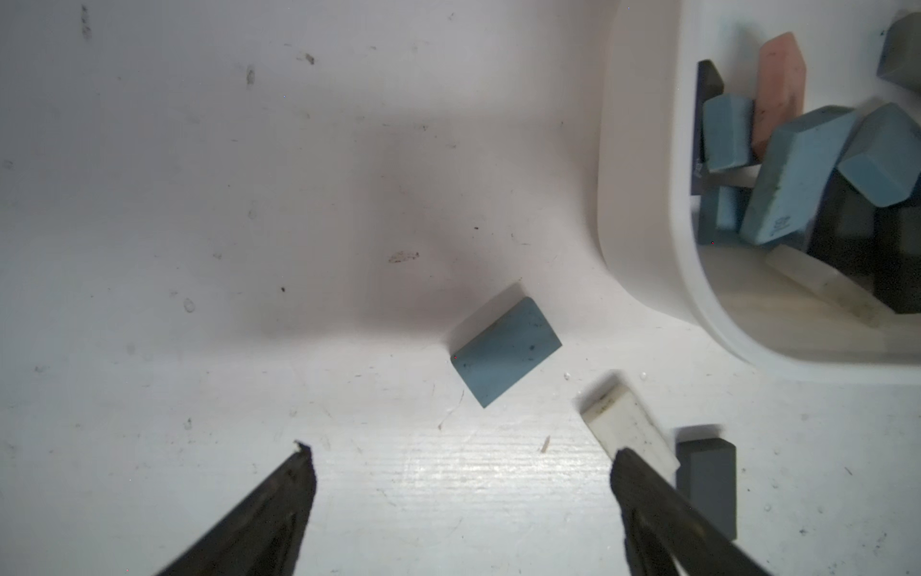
Numbering the items starting from the image's right edge, which gets number 1, the teal eraser at (730, 109) or the blue eraser at (519, 341)?
the teal eraser
As seen from the camera, a string stretched from the dark eraser at (705, 476) to the gripper would run in which direction, left or right?
left
Does dragging the teal eraser at (730, 109) leftward take it away from the middle of the image?
no
Someone named the side of the blue eraser at (519, 341) that the dark eraser at (705, 476) is on and got it right. Which side did they name, right or left?
right
If y grows downward from the top of the photo, does the teal eraser at (730, 109) have a smaller y than the blue eraser at (519, 341)?
yes
